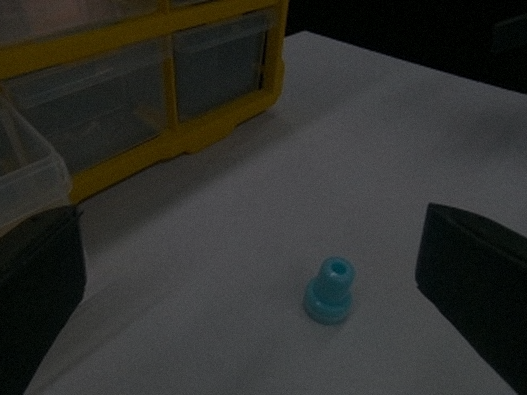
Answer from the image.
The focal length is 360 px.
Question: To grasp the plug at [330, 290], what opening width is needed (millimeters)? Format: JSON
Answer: {"answer_mm": 26}

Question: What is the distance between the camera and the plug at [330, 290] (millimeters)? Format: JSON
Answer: {"answer_mm": 192}

